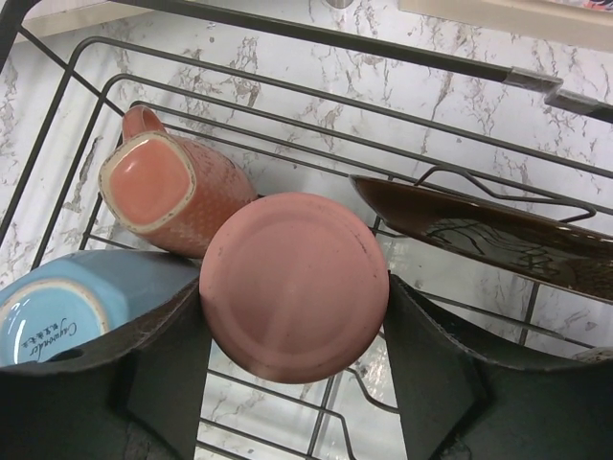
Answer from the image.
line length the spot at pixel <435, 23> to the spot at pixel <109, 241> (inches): 11.8
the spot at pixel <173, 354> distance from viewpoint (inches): 3.7
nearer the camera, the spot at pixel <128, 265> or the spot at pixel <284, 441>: spot at pixel <128, 265>
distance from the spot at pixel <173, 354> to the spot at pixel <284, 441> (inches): 7.8
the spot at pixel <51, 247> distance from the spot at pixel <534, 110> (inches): 14.9
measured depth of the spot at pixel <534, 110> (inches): 10.8
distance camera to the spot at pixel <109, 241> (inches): 11.0
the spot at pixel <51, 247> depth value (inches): 11.2
